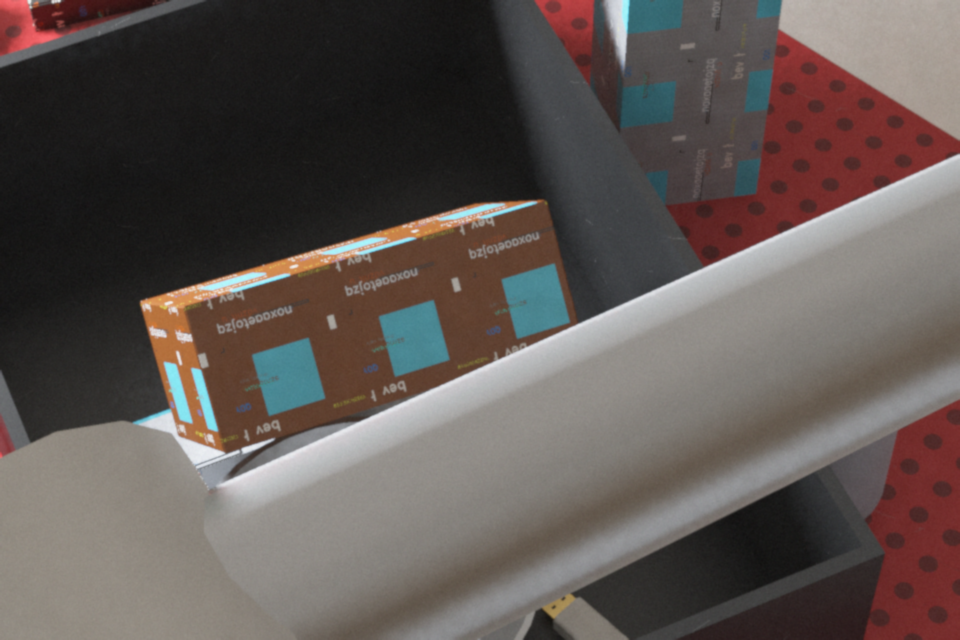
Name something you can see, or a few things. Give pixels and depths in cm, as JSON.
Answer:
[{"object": "box", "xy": [358, 323], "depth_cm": 101.4}]

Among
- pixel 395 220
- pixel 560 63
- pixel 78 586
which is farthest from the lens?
pixel 395 220

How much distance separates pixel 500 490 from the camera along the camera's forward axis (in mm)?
580

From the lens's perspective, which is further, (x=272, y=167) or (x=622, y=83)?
(x=272, y=167)

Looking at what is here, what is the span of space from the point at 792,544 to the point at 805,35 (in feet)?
5.073

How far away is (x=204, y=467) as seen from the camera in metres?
1.087

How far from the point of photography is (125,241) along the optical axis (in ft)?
4.008

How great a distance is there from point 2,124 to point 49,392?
12.9 centimetres

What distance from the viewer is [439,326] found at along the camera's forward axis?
1.025 m

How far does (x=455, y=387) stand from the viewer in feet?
1.972

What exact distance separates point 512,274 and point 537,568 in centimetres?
45.5

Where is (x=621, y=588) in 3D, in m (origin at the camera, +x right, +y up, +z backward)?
(0.063, -0.120, -1.105)

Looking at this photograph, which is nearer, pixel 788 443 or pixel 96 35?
pixel 788 443

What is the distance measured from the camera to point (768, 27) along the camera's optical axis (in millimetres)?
1143

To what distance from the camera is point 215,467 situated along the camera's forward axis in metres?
1.089

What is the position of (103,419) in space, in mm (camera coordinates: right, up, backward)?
(-177, -47, -1160)

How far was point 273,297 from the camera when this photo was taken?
1.002 m

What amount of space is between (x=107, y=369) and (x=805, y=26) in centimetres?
150.3
